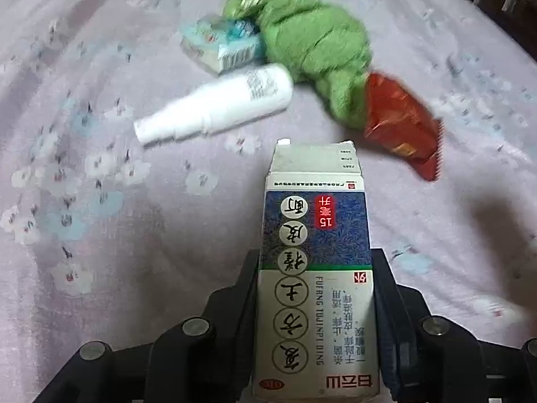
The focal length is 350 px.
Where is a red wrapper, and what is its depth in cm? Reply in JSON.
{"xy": [398, 126], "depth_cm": 18.7}
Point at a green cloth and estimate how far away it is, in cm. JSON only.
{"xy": [318, 45], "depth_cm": 21.4}
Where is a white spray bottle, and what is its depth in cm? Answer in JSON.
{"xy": [219, 110], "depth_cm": 19.6}
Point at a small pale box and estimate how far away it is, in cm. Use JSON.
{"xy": [221, 45], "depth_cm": 24.1}
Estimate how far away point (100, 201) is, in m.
0.160
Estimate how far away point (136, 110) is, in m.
0.209
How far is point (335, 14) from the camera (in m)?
0.218
